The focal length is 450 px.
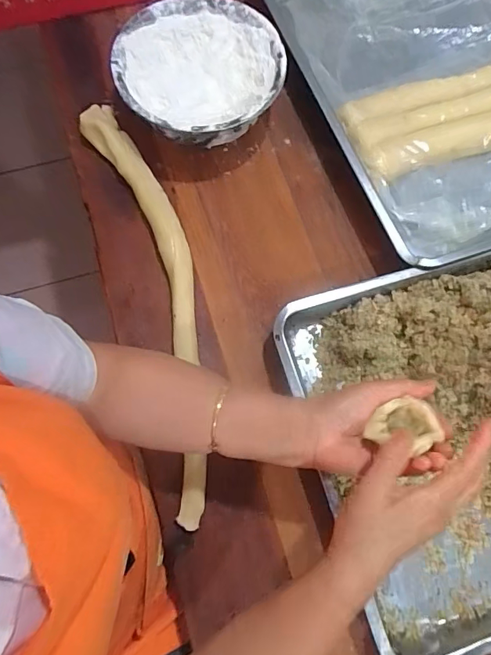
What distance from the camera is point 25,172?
4.487 feet

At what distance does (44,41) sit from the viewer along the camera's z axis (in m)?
1.40

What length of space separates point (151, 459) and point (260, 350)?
0.18 m

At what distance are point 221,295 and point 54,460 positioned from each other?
34.7 cm

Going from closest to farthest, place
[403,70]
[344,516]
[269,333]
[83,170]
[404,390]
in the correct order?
[344,516] < [404,390] < [269,333] < [83,170] < [403,70]

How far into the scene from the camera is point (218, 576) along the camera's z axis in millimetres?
496

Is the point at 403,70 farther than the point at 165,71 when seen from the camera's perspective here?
Yes

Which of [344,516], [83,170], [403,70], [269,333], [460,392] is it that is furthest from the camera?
[403,70]

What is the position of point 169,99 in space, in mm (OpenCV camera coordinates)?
(-104, -309, 606)

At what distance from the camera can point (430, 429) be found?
375 mm

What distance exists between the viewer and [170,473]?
0.50 meters

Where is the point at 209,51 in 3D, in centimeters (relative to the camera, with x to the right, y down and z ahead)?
(-5.1, -39.2, 63.5)

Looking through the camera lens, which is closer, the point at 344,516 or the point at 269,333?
the point at 344,516

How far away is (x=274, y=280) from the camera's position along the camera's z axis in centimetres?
59.0

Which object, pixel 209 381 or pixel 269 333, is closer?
pixel 209 381

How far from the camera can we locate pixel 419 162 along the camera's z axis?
0.62 meters

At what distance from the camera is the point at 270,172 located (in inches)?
24.79

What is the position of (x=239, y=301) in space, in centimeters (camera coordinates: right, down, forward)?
(-0.7, -3.4, 57.6)

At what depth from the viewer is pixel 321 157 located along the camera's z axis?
644mm

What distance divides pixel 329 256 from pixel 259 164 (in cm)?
17.0

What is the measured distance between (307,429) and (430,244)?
0.36 meters

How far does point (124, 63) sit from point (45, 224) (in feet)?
2.64

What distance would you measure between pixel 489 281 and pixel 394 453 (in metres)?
0.31
